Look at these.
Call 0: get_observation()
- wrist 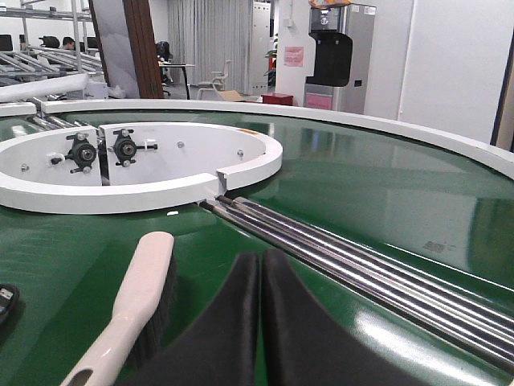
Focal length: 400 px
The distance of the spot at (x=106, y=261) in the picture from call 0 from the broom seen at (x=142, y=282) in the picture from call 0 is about 16.5cm.
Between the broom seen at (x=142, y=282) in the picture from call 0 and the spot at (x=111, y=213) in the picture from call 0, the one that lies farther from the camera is the spot at (x=111, y=213) in the picture from call 0.
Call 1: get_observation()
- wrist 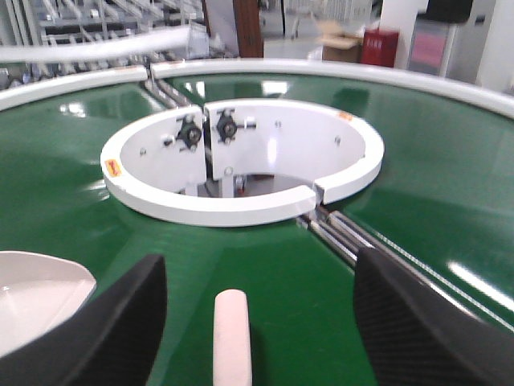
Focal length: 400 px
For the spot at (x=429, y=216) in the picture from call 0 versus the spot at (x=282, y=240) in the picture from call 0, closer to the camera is the spot at (x=282, y=240) in the picture from call 0.
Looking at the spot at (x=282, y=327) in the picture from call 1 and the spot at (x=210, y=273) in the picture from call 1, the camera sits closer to the spot at (x=282, y=327) in the picture from call 1.
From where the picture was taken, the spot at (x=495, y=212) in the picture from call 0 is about 67.5cm away.
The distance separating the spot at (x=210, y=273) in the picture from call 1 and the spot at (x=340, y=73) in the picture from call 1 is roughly 123.0cm.
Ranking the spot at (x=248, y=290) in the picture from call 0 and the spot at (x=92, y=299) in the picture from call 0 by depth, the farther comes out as the spot at (x=92, y=299) in the picture from call 0.
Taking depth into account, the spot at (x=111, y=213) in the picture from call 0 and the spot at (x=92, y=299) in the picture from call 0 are 21.9cm apart.
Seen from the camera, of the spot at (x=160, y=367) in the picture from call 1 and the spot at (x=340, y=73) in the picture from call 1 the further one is the spot at (x=340, y=73) in the picture from call 1.
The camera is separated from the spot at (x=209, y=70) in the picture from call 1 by 162.8cm.
